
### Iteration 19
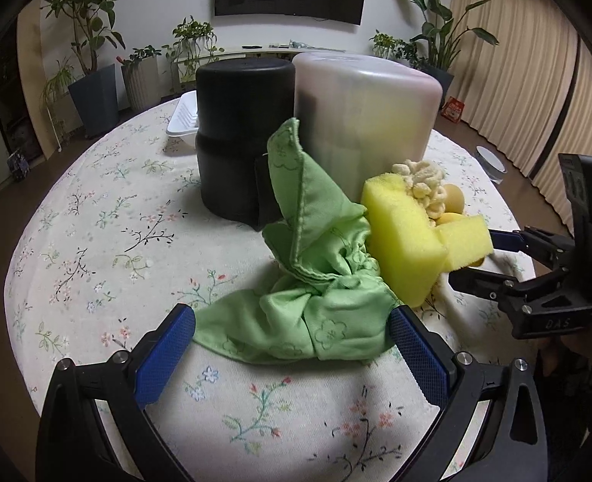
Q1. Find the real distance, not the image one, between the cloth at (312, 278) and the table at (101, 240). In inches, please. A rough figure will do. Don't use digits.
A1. Seven inches

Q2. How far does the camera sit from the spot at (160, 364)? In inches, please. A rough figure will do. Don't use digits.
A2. Three inches

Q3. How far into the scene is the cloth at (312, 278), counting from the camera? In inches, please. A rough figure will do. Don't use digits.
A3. Four inches

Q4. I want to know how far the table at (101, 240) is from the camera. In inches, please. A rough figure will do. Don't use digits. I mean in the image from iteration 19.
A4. Six inches

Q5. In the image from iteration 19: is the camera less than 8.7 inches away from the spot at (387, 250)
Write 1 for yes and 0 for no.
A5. 1


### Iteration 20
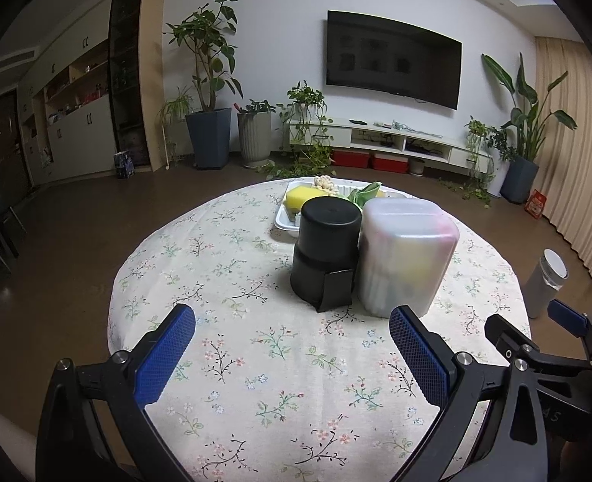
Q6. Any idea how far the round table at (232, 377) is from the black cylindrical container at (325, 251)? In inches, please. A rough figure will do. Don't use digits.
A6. Seven inches

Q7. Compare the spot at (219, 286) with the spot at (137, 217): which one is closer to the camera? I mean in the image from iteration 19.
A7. The spot at (219, 286)

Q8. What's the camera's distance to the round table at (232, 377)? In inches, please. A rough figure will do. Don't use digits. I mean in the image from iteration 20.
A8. Eight inches

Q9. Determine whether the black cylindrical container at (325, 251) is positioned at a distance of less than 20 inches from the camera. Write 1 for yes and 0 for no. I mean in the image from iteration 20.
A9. 1

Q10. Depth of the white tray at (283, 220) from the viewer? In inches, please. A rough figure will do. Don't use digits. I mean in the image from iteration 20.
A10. Sixteen inches

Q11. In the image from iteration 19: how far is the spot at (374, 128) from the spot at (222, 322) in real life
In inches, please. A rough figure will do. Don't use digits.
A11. Six inches

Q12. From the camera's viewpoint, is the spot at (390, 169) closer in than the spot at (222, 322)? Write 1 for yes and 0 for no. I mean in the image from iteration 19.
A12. 0

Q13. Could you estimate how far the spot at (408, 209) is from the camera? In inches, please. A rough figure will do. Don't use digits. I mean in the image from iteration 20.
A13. Ten inches

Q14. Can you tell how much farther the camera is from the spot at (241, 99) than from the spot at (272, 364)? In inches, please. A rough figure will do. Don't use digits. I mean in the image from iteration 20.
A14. Sixty-four inches

